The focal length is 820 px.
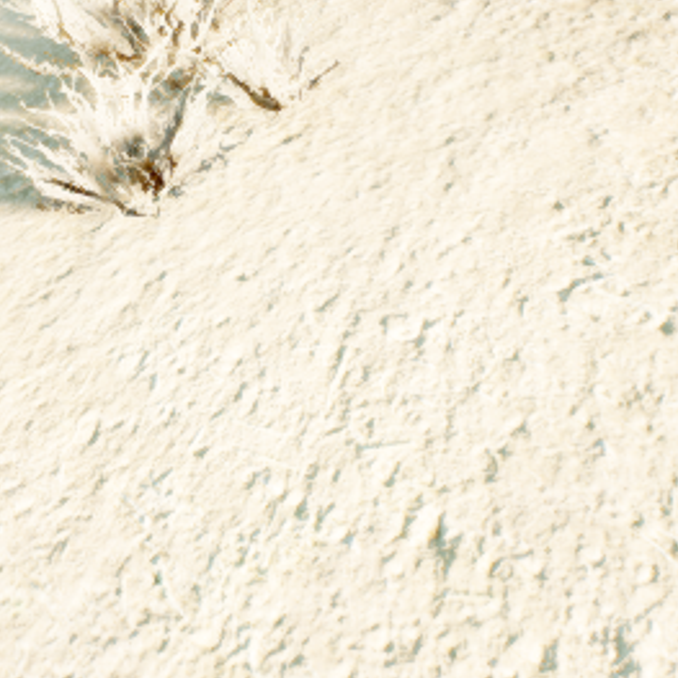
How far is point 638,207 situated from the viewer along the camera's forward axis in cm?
333

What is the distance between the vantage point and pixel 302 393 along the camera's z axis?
9.44 ft

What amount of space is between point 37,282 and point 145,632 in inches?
67.8

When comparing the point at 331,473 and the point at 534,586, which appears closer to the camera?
the point at 534,586

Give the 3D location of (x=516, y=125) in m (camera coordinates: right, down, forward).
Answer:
(0.77, -0.98, 3.82)

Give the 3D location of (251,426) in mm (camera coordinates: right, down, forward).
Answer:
(-306, 276, 2804)

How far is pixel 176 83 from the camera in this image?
14.8 feet

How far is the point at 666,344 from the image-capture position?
9.39 ft

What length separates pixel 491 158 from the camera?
12.0 feet

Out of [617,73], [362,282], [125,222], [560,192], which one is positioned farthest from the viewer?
[617,73]

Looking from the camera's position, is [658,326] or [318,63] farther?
[318,63]

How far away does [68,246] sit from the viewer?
11.9ft

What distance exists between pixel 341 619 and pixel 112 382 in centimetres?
120

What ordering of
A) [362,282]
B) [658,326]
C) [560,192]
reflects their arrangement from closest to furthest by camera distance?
[658,326] → [362,282] → [560,192]

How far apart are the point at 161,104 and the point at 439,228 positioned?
1958 mm

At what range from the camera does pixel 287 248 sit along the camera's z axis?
11.2ft

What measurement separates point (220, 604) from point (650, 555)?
1.12m

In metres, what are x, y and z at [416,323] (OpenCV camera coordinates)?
(0.25, -0.07, 3.04)

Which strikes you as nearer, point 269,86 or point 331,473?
point 331,473

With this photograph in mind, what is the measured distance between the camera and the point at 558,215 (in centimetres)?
336

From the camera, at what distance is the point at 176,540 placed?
8.33 ft

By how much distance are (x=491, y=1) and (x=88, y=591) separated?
3.85 metres

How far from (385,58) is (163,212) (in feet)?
5.76
